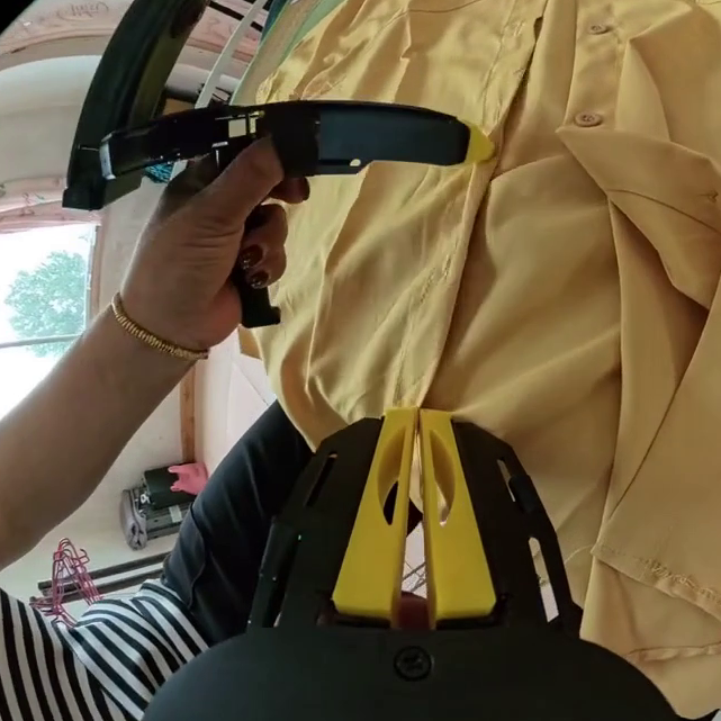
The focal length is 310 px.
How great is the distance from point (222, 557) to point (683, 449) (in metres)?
0.336

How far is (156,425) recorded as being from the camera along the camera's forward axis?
2639mm

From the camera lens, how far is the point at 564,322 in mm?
114

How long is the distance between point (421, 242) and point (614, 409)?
0.136 metres

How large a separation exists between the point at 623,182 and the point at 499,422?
0.114 metres

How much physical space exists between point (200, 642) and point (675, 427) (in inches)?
14.48

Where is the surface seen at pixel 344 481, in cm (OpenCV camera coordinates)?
(-0.5, 3.3, 8.3)

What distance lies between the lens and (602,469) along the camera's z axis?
3.80 inches

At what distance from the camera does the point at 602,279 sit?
0.103 metres

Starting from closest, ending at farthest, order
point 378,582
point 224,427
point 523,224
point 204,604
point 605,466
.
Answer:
point 378,582 → point 605,466 → point 523,224 → point 204,604 → point 224,427

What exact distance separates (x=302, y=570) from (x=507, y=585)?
0.046 metres

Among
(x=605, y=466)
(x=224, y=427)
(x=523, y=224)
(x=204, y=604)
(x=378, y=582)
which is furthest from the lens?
(x=224, y=427)

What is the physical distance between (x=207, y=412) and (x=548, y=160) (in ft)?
9.308

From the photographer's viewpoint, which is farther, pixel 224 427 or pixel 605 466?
pixel 224 427

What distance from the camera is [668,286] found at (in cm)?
7.7

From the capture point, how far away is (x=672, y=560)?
66mm

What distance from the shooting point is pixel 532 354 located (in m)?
0.124

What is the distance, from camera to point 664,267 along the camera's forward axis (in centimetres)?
7.8

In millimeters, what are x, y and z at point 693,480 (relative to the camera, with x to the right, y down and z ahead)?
(120, 38, 66)

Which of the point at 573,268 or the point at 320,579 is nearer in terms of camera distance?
the point at 320,579

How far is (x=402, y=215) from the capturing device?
0.191 meters

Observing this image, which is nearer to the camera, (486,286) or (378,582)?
(378,582)

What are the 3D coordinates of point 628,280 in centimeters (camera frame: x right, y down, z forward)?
(9.3, -3.4, 8.6)
